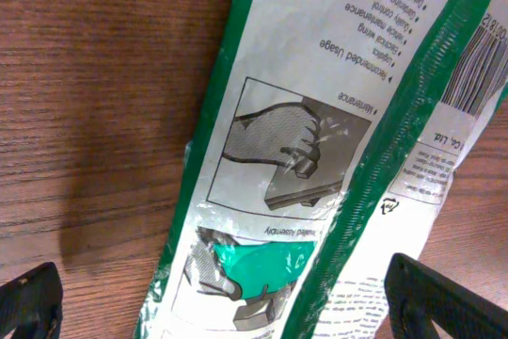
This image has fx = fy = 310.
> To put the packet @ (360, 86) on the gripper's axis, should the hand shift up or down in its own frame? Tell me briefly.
Shift up.
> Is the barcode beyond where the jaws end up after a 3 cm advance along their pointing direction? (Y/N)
Y.
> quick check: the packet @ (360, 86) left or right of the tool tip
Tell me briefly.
My answer: right.
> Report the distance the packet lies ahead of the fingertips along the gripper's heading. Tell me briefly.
That'd be 3 cm.
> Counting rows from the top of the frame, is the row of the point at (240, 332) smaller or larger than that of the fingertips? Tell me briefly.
The row number is larger for the point at (240, 332).
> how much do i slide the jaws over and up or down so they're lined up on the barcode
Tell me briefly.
Go 10 cm to the right and 5 cm up.
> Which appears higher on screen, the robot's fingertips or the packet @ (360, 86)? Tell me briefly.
In the picture, the packet @ (360, 86) appears higher than the robot's fingertips.
